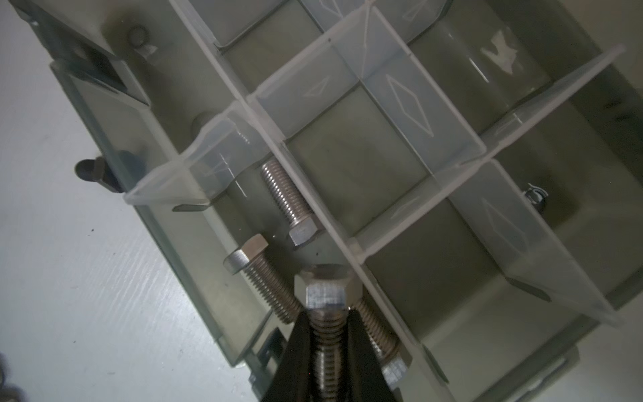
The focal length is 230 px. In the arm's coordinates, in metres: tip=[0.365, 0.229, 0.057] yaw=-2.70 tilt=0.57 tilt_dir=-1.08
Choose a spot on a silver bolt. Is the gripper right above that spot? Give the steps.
Silver bolt: pixel (327, 285)
Spot straight below the gripper: (327, 323)
Offset right in the image ≈ 0.000 m
Offset up in the image ≈ 0.020 m
Image right, in the arm's axes = (cos(yaw), sin(yaw)) = (cos(-2.70), sin(-2.70)) = (-0.904, -0.427)
Image up, in the arm's axes = (-sin(yaw), cos(yaw)) = (0.427, -0.904)
Move = offset right · image right + offset up · image up = 0.000 · (-0.904, -0.427) + 0.020 · (0.427, -0.904) = (0.009, -0.018) m
New position = tip + move = (0.365, 0.229) + (0.009, -0.018) = (0.374, 0.211) m
Distance to move = √(0.009² + (-0.018)²) = 0.02012 m
Lined up (within 0.02 m)? 0.02012 ≥ 0.02, so no
